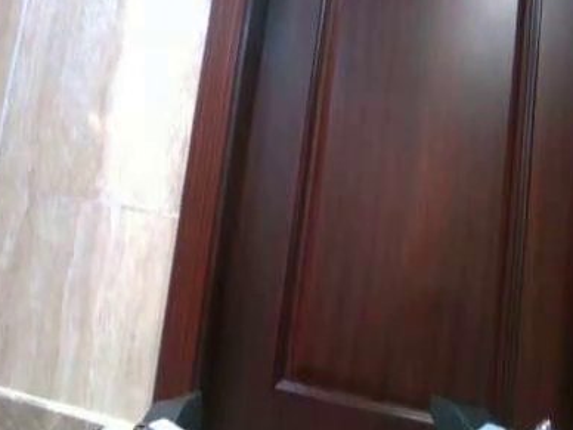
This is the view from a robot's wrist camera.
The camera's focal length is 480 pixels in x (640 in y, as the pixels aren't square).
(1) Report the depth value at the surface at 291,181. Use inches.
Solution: Depth: 37.8 in.
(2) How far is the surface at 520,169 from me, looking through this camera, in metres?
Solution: Around 0.919 m.
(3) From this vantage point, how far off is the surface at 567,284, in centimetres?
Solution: 87.4 cm.
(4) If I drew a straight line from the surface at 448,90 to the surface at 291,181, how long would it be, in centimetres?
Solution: I'd say 33.8 cm.
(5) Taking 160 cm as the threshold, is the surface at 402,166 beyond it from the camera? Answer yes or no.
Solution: No.
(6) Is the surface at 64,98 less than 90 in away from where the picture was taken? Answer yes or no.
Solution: Yes.
